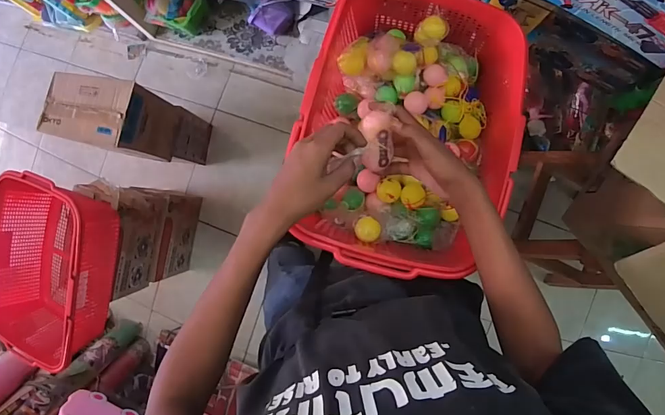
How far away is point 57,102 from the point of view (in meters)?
0.894

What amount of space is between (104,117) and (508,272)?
0.919m

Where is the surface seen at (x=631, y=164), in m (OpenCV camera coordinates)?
(0.369, -0.046, 0.415)

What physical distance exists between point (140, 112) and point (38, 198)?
1.141 ft

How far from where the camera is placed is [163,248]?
1.211 meters

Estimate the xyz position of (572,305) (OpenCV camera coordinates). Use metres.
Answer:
(0.876, 0.377, 1.317)

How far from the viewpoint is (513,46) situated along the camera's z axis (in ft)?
1.731

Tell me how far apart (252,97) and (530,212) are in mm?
1020

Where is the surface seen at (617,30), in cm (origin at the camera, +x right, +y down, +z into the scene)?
(45.1, -27.0, 49.7)

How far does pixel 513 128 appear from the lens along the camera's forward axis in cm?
52.3

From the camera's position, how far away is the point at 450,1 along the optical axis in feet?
1.867

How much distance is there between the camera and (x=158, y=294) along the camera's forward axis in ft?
4.958

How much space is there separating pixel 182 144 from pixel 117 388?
780 mm

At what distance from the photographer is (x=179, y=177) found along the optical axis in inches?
57.53

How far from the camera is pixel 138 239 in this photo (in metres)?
1.052

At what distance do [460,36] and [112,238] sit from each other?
85.2cm

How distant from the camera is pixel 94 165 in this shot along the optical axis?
1.499m

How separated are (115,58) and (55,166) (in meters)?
0.538
